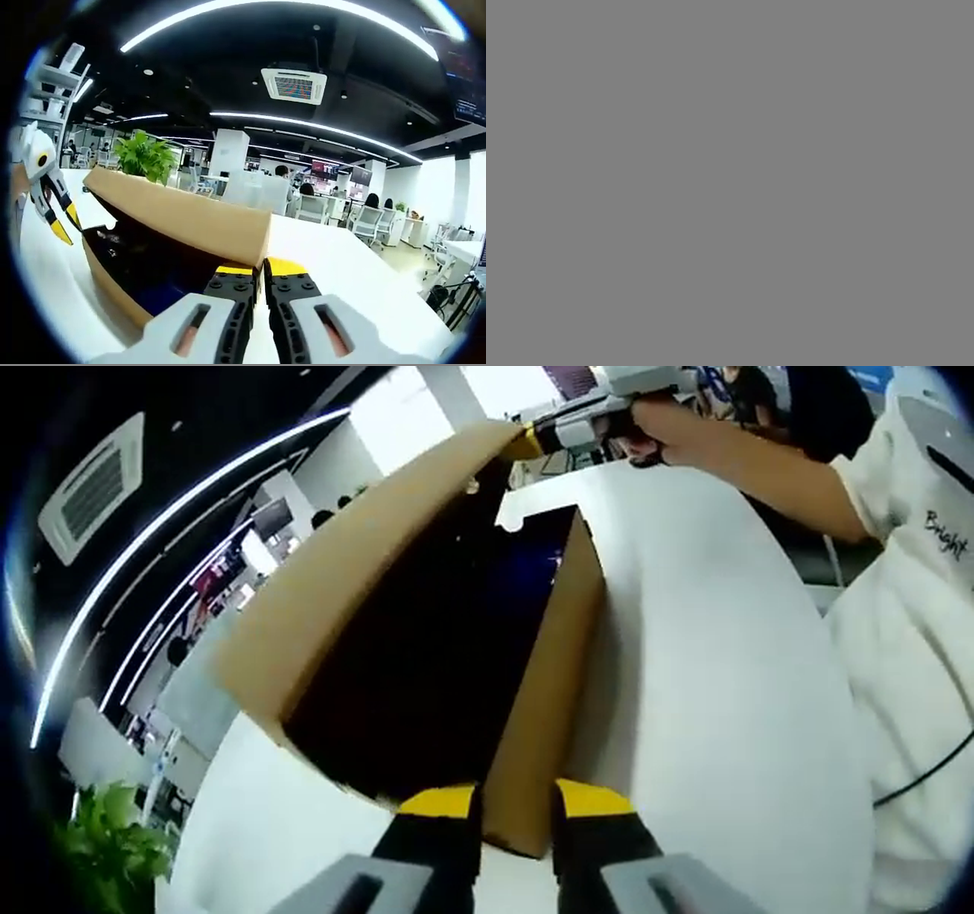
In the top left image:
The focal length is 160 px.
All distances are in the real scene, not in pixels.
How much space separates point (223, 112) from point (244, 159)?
1.707m

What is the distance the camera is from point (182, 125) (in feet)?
15.897

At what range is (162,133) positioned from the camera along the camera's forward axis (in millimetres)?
5007

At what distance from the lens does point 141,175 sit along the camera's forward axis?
603 mm

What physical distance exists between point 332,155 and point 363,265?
515.3 cm

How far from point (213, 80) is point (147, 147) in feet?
8.754

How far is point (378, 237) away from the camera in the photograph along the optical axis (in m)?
2.744

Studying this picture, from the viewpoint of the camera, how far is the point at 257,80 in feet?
7.663

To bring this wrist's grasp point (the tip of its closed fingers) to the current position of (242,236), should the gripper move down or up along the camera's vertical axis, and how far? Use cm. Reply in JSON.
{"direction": "up", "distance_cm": 2.3}

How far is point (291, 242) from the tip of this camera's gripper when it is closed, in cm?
50.7

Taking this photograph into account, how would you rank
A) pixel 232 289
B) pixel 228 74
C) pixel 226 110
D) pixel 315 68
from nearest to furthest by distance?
pixel 232 289
pixel 315 68
pixel 228 74
pixel 226 110

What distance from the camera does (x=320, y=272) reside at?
37.5 centimetres

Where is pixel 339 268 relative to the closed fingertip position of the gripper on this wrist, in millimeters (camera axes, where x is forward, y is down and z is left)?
(275, 206, -254)

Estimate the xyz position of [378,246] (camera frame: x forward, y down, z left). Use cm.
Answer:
(281.0, 147.9, -298.2)

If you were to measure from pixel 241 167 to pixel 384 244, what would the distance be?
4.723 metres

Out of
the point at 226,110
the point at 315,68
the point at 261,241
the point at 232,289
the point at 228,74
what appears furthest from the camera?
the point at 226,110

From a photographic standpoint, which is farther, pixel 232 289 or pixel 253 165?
pixel 253 165

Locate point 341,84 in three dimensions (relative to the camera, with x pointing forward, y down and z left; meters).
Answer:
(1.945, -1.650, -1.416)

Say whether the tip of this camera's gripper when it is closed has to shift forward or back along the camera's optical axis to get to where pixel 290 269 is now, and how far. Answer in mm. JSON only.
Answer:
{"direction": "back", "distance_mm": 43}

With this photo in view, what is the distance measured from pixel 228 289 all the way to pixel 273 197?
3.473 feet

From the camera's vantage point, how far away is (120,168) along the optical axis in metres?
0.571

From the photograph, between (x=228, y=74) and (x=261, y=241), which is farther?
(x=228, y=74)

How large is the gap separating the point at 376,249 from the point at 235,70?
4582mm

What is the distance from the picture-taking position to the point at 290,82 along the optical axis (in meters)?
2.033

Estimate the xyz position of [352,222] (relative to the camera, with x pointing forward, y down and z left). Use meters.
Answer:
(2.371, 0.668, -1.700)

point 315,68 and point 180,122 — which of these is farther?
point 180,122

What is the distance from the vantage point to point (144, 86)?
100.13 inches
